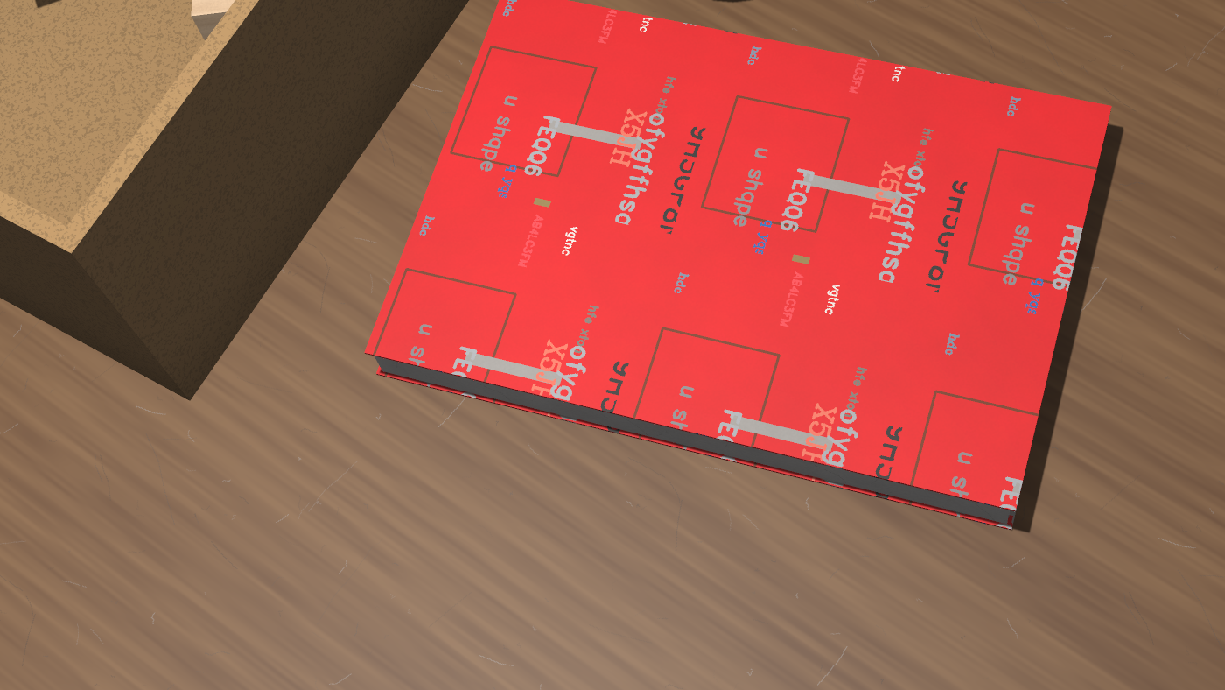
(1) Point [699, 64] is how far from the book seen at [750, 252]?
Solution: 8 centimeters.
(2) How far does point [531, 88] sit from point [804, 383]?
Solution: 16 centimeters.
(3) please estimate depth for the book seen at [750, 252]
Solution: 70 centimeters.
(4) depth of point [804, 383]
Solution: 68 centimeters.
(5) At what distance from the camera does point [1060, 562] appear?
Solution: 66 centimeters.
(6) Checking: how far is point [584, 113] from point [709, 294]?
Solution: 9 centimeters.
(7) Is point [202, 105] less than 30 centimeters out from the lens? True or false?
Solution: False.
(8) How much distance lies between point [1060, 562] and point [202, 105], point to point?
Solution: 32 centimeters.
